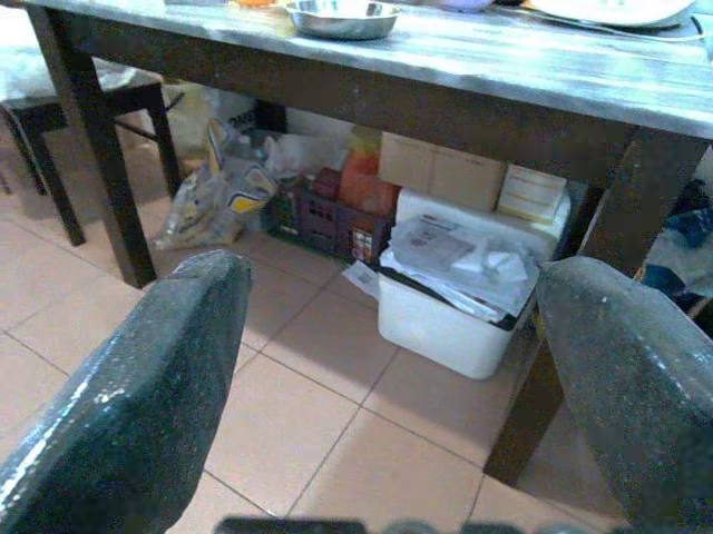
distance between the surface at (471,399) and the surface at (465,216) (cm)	39.2
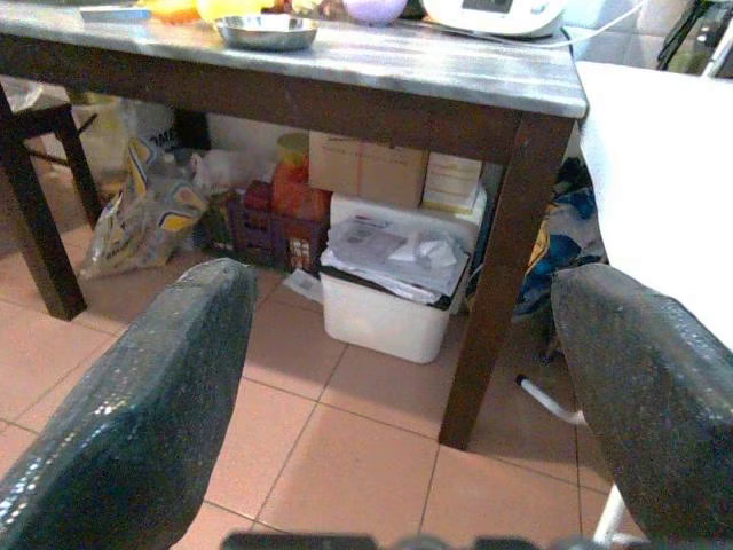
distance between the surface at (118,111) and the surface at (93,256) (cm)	41.4
